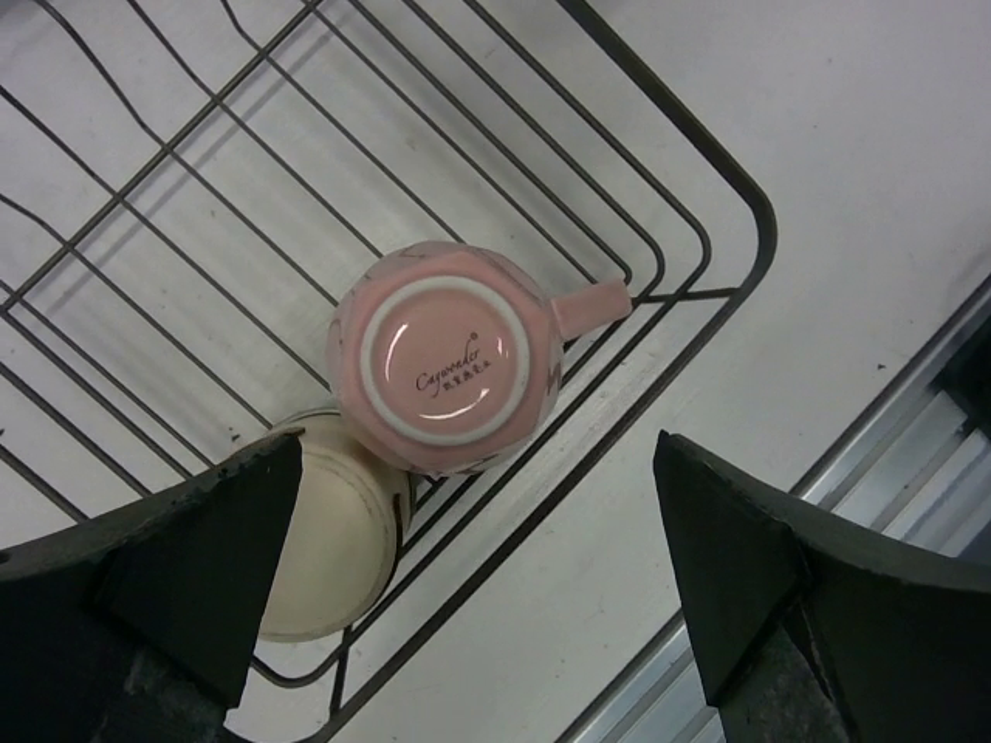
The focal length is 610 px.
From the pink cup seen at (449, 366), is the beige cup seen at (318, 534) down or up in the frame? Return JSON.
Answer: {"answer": "down"}
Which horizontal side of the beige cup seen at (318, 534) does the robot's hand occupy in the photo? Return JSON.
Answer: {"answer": "right"}
